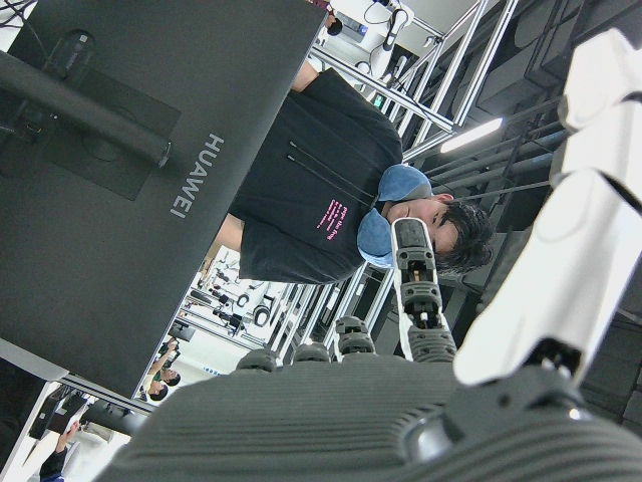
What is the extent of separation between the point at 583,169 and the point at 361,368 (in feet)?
0.20

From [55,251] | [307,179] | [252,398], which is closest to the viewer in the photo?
[252,398]

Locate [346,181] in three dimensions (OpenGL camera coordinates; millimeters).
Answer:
(60, 156, -1156)

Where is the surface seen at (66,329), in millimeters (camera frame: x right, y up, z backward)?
(-291, -97, -528)

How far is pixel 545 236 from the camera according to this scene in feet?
0.27

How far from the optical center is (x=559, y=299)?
76 mm

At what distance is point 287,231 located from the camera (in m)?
1.13

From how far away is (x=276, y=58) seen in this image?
577 mm

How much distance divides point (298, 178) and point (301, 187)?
2.3 centimetres

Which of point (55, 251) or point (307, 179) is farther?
point (307, 179)

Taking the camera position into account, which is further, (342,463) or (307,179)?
(307,179)

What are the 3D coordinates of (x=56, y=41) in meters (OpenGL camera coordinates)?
(-0.318, 0.242, -0.553)

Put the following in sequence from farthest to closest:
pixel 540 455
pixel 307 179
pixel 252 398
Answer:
pixel 307 179 → pixel 252 398 → pixel 540 455

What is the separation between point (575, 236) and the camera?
79mm

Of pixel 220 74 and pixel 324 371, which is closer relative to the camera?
pixel 324 371

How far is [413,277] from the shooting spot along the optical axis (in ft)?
0.67

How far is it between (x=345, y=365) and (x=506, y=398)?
40 mm

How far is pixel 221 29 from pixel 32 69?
0.22 metres

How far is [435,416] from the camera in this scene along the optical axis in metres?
0.08

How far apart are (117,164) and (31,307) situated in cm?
19.0

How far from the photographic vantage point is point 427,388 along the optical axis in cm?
9.2

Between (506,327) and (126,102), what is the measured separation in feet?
1.87

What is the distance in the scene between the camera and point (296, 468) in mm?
72
